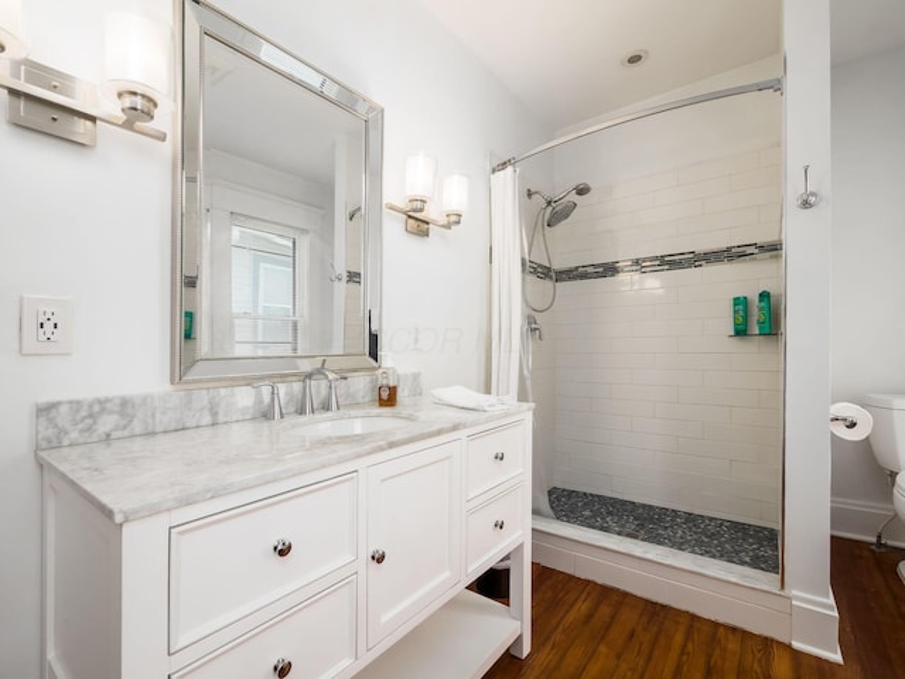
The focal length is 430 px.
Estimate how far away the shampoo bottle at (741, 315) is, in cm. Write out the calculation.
Endpoints: (739, 295), (740, 336)
True size ≈ 22.2 cm
Size in pixels = √((740 − 739)² + (336 − 295)²) = 41 px
Distance = focal length × true size ÷ size in pixels = 430 × 22.2 ÷ 41 = 232.8 cm
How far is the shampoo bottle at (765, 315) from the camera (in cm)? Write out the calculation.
Endpoints: (765, 290), (764, 335)
True size ≈ 24.0 cm
Size in pixels = √((765 − 764)² + (335 − 290)²) = 45 px
Distance = focal length × true size ÷ size in pixels = 430 × 24.0 ÷ 45 = 229.3 cm
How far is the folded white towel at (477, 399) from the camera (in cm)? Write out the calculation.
Endpoints: (432, 390), (508, 408)
True size ≈ 27.3 cm
Size in pixels = √((508 − 432)² + (408 − 390)²) = 78 px
Distance = focal length × true size ÷ size in pixels = 430 × 27.3 ÷ 78 = 150.5 cm
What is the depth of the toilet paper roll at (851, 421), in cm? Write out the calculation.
Endpoints: (829, 421), (873, 421)
True size ≈ 18.7 cm
Size in pixels = 873 − 829 = 44 px
Distance = focal length × true size ÷ size in pixels = 430 × 18.7 ÷ 44 = 182.8 cm
